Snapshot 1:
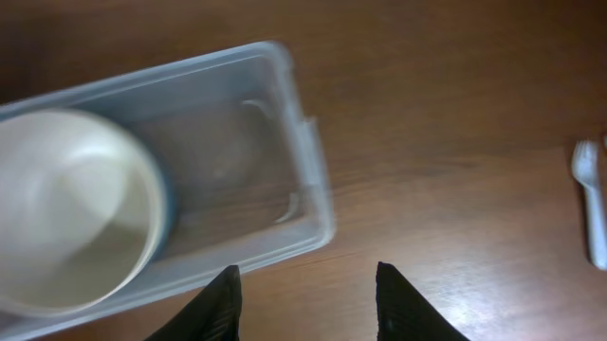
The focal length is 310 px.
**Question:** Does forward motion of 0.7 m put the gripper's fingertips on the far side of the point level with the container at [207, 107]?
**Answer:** yes

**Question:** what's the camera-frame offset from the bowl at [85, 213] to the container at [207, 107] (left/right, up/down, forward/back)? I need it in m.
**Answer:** right 0.112, then up 0.117, then forward 0.043

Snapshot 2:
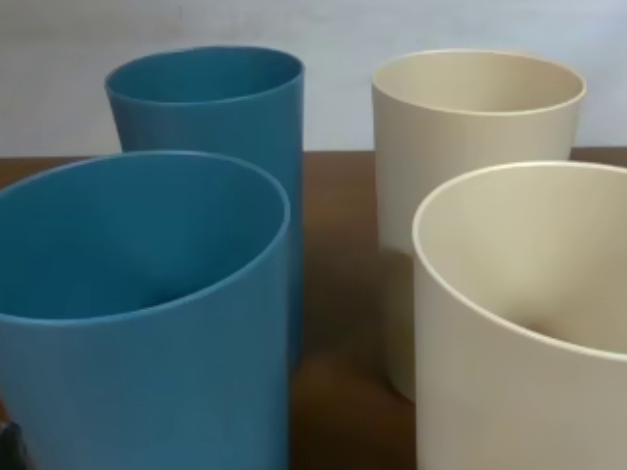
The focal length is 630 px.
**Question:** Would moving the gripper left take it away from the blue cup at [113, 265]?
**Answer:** no

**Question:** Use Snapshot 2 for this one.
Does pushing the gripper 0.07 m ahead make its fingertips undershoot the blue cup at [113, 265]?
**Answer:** yes

